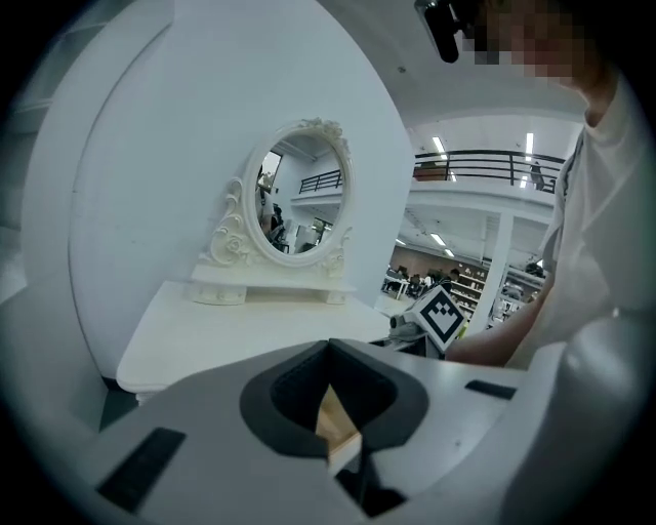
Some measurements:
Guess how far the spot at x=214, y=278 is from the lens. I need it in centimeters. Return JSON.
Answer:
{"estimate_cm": 42.0}
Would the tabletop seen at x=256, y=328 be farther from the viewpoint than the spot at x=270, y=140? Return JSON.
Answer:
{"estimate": false}
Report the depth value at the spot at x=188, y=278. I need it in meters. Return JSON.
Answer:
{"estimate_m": 0.470}
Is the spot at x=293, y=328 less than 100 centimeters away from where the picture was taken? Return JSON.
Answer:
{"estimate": true}
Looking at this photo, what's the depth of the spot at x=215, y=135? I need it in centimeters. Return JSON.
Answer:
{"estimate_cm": 39.3}
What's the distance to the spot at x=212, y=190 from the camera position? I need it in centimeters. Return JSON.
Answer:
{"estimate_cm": 45.3}
